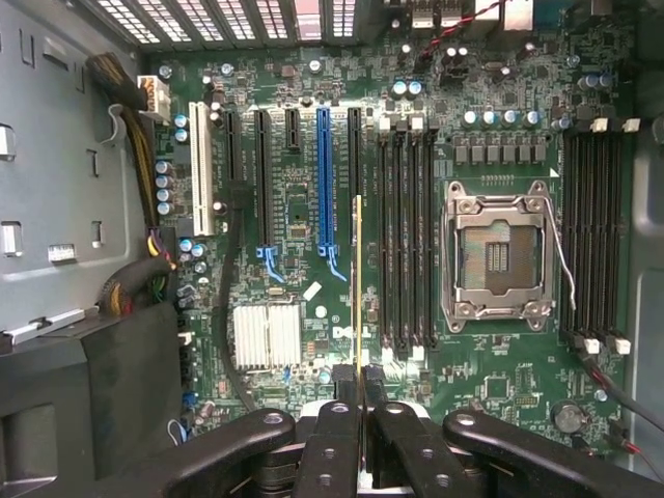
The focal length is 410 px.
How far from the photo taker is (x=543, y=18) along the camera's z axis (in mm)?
261

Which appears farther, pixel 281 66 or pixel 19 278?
pixel 281 66

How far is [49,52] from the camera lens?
186 millimetres

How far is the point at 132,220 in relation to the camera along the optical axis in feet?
0.851

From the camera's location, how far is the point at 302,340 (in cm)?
28.5

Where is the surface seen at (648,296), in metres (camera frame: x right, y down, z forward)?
(0.208, 0.028, 0.264)

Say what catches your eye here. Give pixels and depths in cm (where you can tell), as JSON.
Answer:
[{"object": "silver heatsink", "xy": [268, 334], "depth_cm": 28.0}, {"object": "empty CPU socket", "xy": [496, 254], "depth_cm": 27.6}, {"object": "ram", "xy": [358, 289]}]

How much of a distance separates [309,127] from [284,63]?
4.5 cm

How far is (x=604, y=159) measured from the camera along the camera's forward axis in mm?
270

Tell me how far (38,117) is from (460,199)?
237mm

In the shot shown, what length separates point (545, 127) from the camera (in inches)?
10.69

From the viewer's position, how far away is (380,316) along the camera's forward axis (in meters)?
0.282

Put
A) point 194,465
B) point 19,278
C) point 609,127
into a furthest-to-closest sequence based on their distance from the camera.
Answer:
point 609,127
point 19,278
point 194,465

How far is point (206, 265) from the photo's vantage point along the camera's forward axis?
0.926ft

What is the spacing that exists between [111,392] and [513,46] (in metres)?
0.305

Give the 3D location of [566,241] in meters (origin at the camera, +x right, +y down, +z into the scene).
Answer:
(0.159, -0.009, 0.273)

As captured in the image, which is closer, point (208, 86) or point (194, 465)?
point (194, 465)

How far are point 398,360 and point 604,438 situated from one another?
16.1 cm
